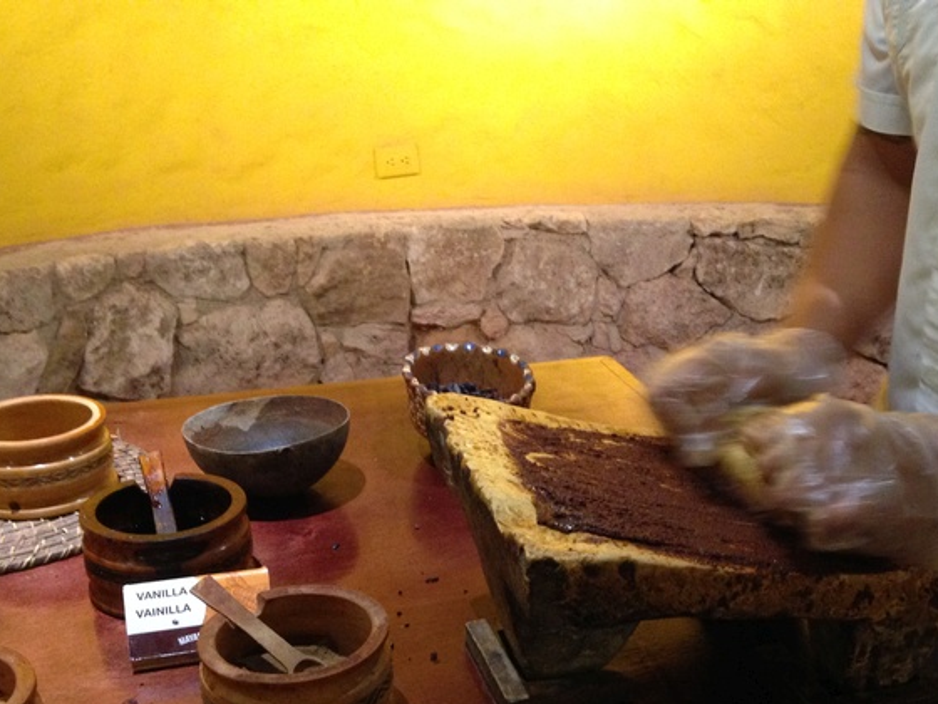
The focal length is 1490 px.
Input: What's the camera depth reading for the plastic glove at (873, 480)? Give it in centimeters. Reply in plain English.
Output: Roughly 91 cm from the viewpoint.
Input: The dark clay bowl at (268, 441) — how long is it? Give it in centimeters. Reply in plain English.
Output: I'd guess 15 cm.
Input: What's the depth to the dark clay bowl at (268, 441)? Give it in centimeters. Reply in plain English.
Output: Looks like 142 cm.
Input: Find the distance between the woven placemat and the camera. Give it in centimeters. Reply in plain English.
Output: 127 cm, roughly.
